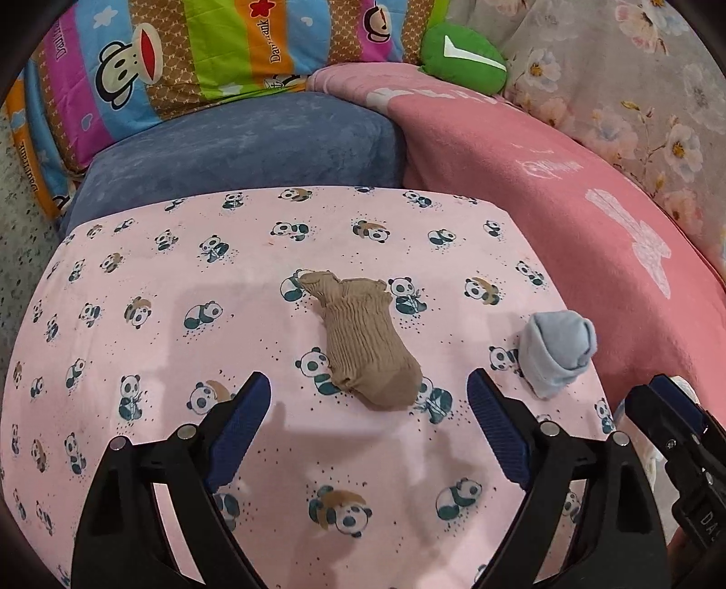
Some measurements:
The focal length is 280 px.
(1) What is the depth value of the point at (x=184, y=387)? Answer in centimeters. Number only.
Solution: 14.7
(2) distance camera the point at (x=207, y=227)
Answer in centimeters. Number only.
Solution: 23.6
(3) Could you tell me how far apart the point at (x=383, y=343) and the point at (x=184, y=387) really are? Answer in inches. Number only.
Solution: 5.2
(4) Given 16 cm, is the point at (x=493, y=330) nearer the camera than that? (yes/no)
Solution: No.
